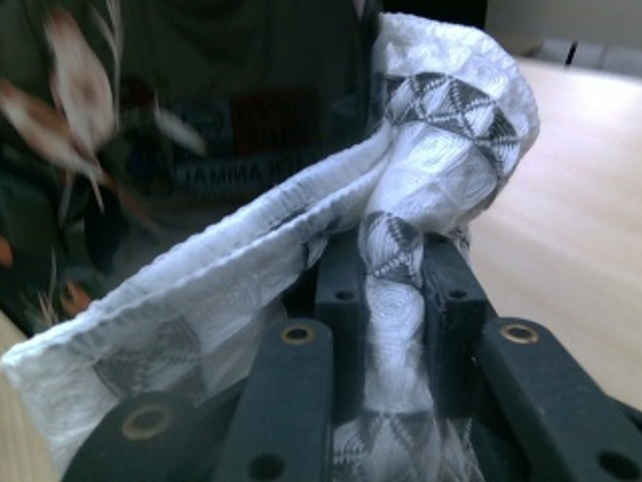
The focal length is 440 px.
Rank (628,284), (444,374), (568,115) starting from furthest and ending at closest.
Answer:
(568,115)
(628,284)
(444,374)

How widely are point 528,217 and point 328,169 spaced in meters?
0.233

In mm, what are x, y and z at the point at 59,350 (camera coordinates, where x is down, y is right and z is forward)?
(21, -49, 85)

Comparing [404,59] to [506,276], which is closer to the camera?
[404,59]

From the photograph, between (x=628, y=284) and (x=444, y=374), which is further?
(x=628, y=284)

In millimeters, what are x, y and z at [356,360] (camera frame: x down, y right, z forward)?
(21, 6, 77)

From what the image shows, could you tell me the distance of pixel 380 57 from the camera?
115mm

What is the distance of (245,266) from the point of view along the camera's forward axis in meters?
0.092

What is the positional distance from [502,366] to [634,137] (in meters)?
0.356

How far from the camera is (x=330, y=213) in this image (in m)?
0.096

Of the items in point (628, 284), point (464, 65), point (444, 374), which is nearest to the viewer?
point (444, 374)

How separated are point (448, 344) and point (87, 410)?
7.1cm

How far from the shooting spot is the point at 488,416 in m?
0.070

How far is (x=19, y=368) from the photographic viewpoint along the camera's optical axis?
8.4 centimetres

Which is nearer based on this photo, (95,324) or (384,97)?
(95,324)

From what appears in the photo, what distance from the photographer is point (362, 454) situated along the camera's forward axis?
0.076 m

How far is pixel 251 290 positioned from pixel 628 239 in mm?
258

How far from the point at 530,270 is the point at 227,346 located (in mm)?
216

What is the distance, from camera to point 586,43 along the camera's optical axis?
4.778ft

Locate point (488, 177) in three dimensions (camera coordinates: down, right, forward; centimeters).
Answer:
(-1.4, 3.7, 9.4)

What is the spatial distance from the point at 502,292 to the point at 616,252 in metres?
0.075

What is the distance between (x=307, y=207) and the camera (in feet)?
0.321

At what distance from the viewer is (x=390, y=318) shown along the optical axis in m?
0.083
